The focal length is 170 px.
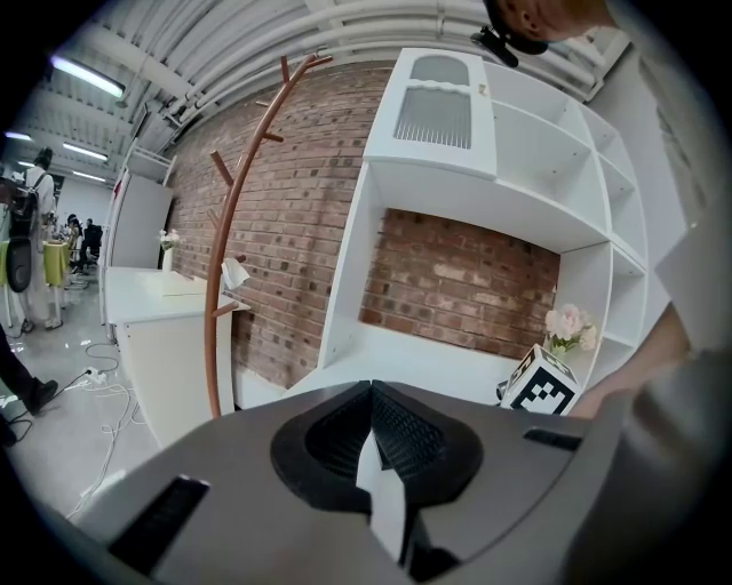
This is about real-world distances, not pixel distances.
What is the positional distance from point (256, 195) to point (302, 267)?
0.555m

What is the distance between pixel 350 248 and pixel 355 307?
215 millimetres

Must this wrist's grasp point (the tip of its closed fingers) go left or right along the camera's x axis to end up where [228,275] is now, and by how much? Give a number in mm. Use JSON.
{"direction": "left", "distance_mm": 349}

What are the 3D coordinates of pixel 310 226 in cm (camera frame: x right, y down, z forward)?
(-26.3, -30.4, 72.4)

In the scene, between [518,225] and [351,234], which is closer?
[351,234]

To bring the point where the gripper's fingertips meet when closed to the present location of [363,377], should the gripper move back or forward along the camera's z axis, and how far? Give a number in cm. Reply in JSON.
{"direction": "forward", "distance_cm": 29.1}

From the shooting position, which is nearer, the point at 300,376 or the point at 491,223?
the point at 491,223

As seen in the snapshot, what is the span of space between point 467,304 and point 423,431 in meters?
0.639

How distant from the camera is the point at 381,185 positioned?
445 millimetres

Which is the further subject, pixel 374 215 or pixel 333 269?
pixel 333 269

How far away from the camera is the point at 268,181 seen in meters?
0.778

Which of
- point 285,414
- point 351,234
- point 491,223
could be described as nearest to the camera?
point 285,414

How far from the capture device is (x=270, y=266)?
2.541 feet

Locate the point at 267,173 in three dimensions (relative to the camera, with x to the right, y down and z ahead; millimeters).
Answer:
(-581, -692, 781)

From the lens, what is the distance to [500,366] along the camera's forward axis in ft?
1.647

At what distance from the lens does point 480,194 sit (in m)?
0.353

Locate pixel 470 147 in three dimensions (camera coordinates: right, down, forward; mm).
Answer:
(226, -328, 284)

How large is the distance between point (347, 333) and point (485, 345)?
20.85 inches

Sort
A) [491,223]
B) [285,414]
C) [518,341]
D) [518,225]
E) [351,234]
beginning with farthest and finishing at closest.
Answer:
[518,341] → [491,223] → [518,225] → [351,234] → [285,414]

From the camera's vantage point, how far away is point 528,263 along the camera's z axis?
1.767ft

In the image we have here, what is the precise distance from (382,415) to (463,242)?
67.0 cm

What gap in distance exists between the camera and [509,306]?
56.3 centimetres

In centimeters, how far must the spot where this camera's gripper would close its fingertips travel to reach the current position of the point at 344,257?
29.7

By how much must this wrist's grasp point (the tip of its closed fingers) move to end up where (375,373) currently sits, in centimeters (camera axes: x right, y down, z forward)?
(0.9, 15.5, 32.6)

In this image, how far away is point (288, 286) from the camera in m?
0.753

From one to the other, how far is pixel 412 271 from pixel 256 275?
2.479 ft

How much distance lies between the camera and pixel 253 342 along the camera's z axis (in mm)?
814
